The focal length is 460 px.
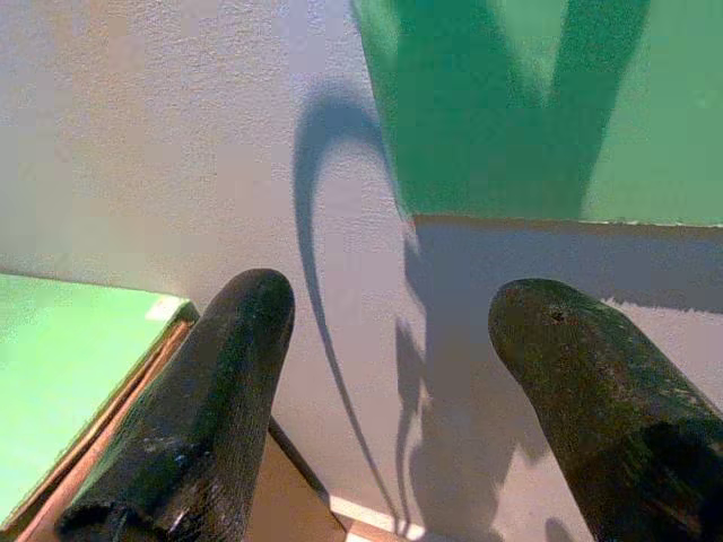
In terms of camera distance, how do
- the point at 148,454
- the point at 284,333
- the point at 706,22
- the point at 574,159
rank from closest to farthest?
1. the point at 148,454
2. the point at 284,333
3. the point at 706,22
4. the point at 574,159

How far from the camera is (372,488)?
1.768 feet

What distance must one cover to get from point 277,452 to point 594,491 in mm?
462

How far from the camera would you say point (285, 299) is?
98 mm

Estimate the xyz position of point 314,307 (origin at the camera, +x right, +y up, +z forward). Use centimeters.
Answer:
(-3.4, -3.0, 32.6)

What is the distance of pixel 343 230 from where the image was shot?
26.3cm

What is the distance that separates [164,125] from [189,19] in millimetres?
73

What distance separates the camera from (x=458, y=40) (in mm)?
159

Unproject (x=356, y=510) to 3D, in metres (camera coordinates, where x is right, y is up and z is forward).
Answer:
(-0.008, -0.329, 0.612)

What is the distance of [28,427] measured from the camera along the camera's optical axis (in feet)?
1.015

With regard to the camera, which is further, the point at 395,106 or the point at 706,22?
the point at 395,106

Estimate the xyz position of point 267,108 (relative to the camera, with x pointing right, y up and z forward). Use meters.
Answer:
(-0.048, 0.079, 0.232)

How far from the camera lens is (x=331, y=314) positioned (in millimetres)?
323

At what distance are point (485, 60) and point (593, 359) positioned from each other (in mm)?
126

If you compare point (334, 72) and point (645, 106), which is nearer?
point (645, 106)

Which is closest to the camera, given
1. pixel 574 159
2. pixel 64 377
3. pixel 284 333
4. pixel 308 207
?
pixel 284 333

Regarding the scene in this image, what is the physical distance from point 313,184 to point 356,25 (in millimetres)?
89

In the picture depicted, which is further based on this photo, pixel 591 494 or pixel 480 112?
pixel 480 112

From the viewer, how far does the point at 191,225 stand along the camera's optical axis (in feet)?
1.070

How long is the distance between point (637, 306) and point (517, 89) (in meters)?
0.115

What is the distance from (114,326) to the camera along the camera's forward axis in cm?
36.6

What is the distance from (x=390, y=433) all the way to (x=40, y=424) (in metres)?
0.265

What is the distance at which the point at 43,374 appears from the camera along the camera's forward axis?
34.8 cm
